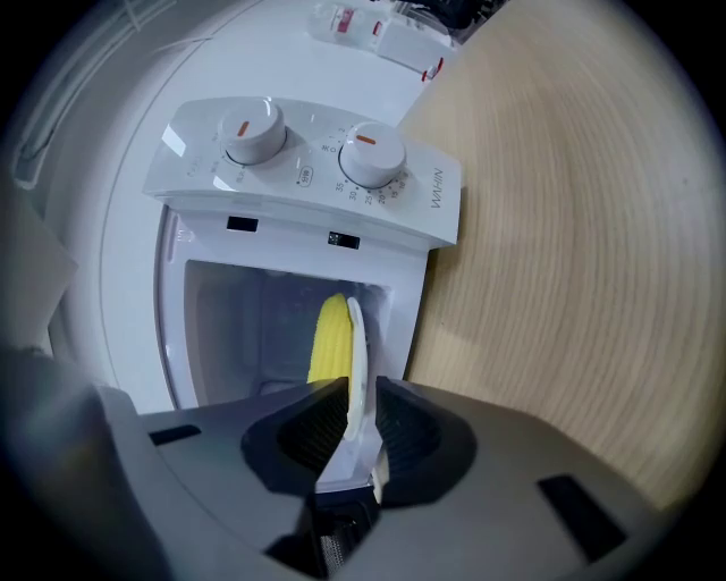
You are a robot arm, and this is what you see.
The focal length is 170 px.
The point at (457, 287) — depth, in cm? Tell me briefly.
It's about 13.6 centimeters away.
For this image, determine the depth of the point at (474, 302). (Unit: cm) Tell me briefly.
Somewhere near 11.9 centimeters.
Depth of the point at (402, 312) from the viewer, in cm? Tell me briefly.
The point at (402, 312) sits about 15.1 centimeters away.
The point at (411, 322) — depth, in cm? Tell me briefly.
Close to 15.5 centimeters.
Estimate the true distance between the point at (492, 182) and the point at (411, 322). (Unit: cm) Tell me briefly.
Roughly 14.1 centimeters in a straight line.
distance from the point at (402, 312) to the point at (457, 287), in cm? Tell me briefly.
They're about 5.3 centimeters apart.
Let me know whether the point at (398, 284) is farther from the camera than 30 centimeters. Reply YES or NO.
NO
